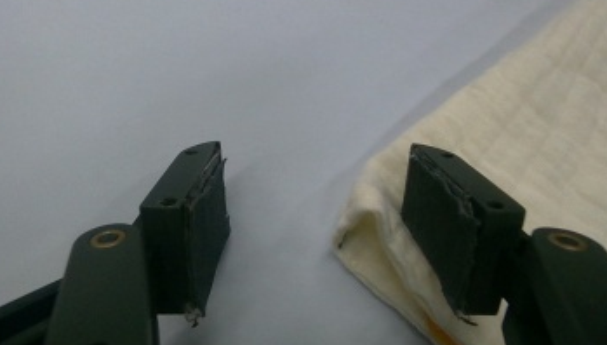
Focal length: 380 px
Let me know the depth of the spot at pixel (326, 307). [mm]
97 millimetres.
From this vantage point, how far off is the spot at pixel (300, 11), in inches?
Roughly 6.0 inches.
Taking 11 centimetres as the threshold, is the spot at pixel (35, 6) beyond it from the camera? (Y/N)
Y.
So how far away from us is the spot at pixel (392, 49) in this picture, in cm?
Estimated at 14.6 centimetres.
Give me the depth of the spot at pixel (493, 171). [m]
It's roughly 0.110 metres from the lens.
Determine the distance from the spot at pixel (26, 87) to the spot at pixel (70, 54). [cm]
Roughly 1.9 centimetres in a straight line.
